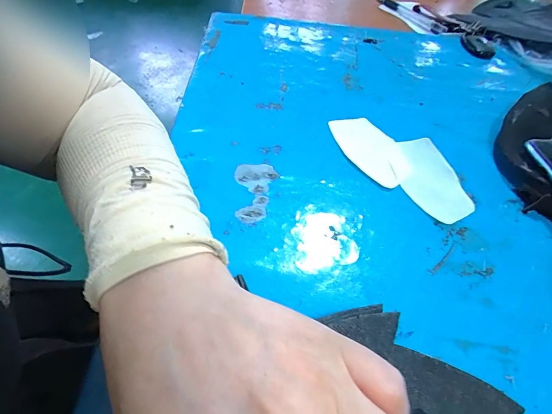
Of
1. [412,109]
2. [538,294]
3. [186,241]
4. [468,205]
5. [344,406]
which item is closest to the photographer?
[344,406]

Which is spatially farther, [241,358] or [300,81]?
[300,81]

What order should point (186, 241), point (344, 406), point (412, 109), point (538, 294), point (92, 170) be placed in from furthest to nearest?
point (412, 109) → point (538, 294) → point (92, 170) → point (186, 241) → point (344, 406)

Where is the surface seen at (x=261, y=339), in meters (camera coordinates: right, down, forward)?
(-0.005, 0.049, 0.120)

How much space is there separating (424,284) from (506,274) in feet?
0.212

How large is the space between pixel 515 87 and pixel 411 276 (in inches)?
12.42

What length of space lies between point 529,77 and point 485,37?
8.0 centimetres

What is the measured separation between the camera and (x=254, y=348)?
0.117m

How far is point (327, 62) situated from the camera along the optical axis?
40.2cm

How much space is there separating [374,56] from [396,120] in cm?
11.1

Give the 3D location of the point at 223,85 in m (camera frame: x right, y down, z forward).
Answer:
(-0.059, -0.136, 0.364)

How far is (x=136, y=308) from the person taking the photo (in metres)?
0.124

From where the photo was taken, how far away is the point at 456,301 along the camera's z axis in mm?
224

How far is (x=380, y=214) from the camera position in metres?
0.262

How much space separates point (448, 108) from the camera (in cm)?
35.8

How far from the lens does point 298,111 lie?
1.118 feet

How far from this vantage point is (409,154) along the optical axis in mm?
305

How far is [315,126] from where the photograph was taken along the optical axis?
12.91 inches

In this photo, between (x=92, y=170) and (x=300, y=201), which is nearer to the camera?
(x=92, y=170)

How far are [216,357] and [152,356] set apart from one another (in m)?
0.022

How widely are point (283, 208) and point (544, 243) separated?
208 mm

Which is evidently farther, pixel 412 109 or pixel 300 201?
pixel 412 109

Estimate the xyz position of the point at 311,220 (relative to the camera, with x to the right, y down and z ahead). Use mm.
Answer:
(28, 11, 257)
